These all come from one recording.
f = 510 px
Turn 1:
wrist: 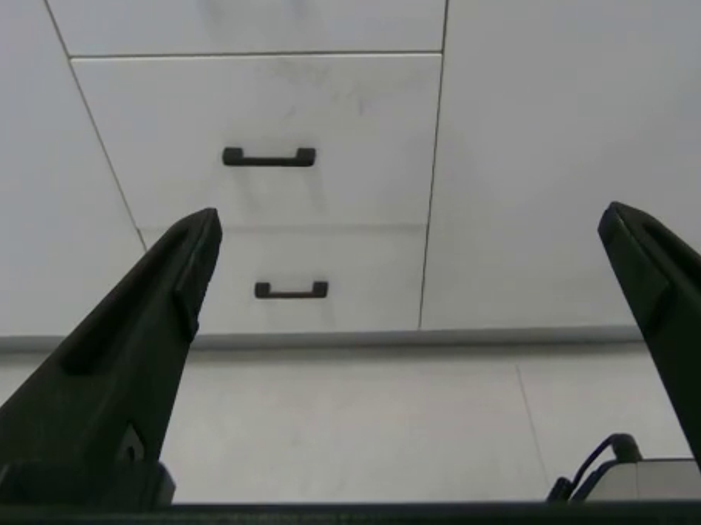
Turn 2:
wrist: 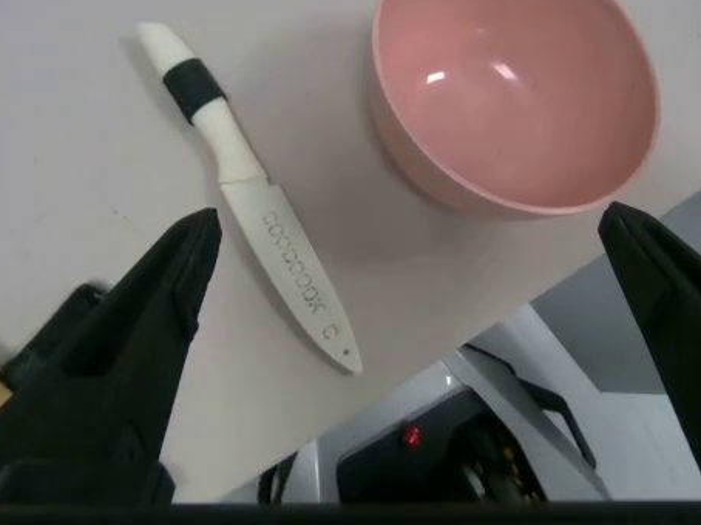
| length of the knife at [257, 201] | 0.207 meters |
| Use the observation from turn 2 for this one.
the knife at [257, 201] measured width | 0.027 meters |
